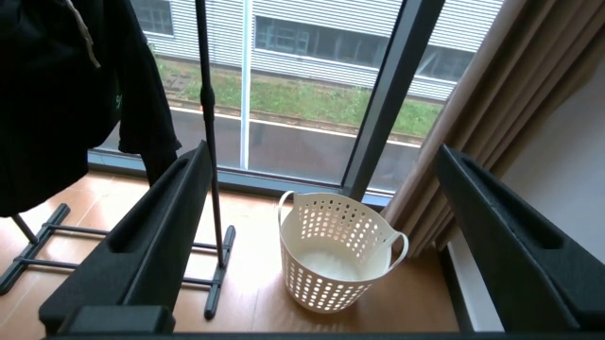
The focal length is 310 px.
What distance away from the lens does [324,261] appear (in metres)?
1.309

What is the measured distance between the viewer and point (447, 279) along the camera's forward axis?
4.516 ft

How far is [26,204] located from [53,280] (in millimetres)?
655

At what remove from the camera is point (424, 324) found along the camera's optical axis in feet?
3.988

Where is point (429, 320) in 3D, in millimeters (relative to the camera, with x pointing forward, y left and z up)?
(1228, -542, -611)

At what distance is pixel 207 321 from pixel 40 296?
61.2cm

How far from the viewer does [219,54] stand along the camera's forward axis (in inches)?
52.83

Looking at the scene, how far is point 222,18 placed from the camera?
123.3 cm

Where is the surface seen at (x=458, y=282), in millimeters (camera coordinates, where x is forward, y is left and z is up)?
(1304, -703, -485)

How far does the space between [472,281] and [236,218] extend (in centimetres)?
105.1

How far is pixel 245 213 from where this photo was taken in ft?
4.848

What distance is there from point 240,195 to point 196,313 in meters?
0.593

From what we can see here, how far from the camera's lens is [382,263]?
110.3cm

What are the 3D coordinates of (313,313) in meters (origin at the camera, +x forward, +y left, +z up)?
(1.185, -0.064, -0.555)

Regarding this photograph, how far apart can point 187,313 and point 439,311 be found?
1.012 m

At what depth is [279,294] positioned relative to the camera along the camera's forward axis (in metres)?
1.220

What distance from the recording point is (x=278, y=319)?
1.146 m

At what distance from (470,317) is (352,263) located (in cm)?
50.5
